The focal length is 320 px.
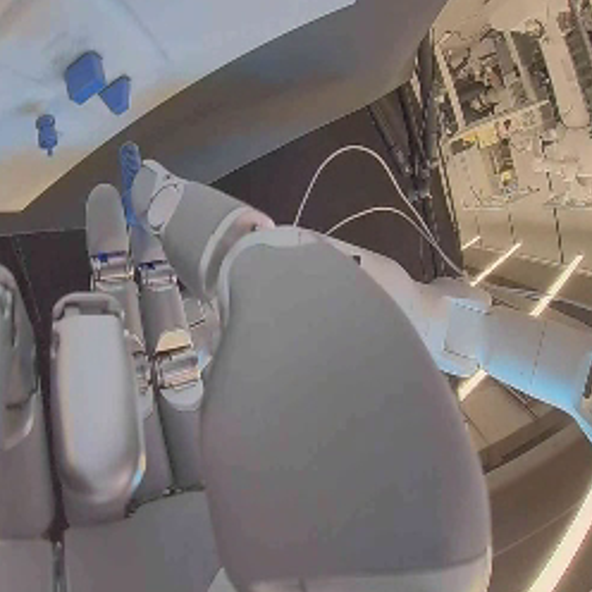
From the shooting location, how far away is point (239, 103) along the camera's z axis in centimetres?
35.4

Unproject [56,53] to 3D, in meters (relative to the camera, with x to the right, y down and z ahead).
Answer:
(-0.126, -0.110, 0.124)

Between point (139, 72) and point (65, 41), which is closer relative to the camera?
point (65, 41)

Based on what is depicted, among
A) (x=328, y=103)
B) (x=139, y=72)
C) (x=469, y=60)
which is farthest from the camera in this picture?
(x=469, y=60)

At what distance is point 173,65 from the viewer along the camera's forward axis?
209mm

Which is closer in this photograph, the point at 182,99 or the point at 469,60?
the point at 182,99

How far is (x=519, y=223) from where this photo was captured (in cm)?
373.4

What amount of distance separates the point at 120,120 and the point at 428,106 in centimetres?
63.4

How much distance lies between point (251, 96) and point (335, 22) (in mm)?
126

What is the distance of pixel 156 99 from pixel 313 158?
1.569ft

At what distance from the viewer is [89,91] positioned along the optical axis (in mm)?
147

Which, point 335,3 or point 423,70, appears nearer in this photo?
point 335,3

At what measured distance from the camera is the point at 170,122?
0.307m

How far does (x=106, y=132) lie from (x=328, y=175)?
1.704ft

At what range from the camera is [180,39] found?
18.3 cm

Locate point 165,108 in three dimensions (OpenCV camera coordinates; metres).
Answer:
(-0.120, -0.146, 0.273)

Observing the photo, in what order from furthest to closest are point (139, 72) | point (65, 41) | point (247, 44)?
point (247, 44)
point (139, 72)
point (65, 41)

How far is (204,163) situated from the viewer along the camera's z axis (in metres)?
0.507

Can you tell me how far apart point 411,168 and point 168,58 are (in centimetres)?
63.4

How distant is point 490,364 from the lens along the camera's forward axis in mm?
440

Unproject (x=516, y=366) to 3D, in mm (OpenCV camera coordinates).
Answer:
(316, 77, 405)

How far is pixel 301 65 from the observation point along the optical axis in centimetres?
33.2

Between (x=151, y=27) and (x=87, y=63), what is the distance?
43mm
